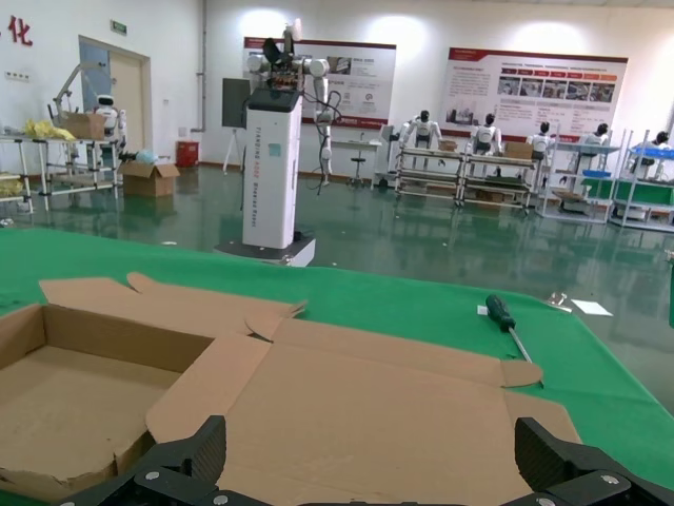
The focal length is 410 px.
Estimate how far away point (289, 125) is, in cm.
240.1
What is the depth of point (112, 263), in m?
0.77
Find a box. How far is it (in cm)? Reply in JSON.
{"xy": [145, 179], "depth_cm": 505.8}
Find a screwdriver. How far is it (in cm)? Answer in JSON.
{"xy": [497, 310], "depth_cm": 66.5}
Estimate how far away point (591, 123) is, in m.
6.00
